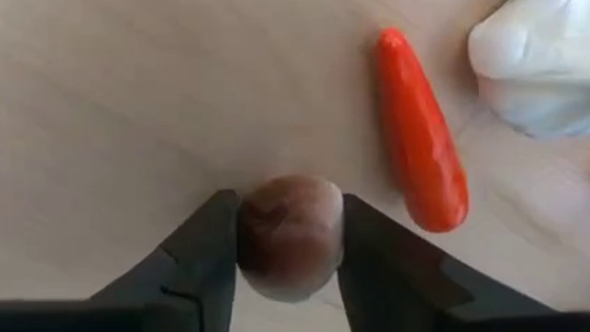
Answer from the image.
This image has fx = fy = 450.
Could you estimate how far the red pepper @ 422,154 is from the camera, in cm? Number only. 10.2
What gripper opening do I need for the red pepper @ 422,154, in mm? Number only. 14
